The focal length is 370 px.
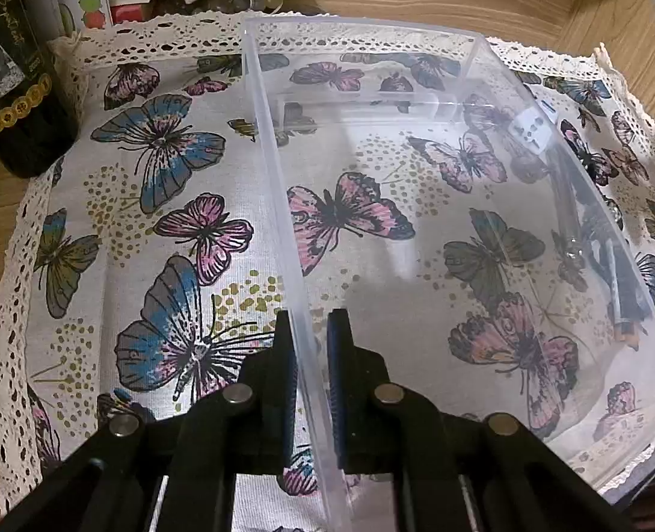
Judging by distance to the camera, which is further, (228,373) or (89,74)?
(89,74)

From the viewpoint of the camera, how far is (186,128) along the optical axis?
0.21 meters

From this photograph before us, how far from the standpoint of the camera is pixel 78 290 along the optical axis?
0.523 ft

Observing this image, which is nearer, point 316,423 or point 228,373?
point 316,423

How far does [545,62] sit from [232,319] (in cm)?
43.0

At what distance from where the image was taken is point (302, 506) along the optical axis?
0.434ft

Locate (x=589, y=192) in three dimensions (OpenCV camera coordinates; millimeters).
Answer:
(151, -38, 171)

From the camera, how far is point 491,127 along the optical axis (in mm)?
248

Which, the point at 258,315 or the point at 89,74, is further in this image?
the point at 89,74

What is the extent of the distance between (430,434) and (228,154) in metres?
0.19

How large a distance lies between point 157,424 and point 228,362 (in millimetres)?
82

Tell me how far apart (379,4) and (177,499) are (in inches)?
16.83

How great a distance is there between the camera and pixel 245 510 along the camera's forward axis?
0.413 ft

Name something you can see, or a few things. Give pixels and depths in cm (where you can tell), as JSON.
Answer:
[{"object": "butterfly-print cloth", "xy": [168, 177], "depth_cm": 19.5}, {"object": "clear plastic bin", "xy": [464, 224]}, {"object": "white die", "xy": [531, 128], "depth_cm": 20.2}]

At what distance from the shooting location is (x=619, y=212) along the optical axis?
0.27 meters

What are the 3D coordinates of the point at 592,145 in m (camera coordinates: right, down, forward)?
(0.280, -0.117, 0.299)

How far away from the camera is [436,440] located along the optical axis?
68 millimetres

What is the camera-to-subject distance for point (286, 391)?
0.09m
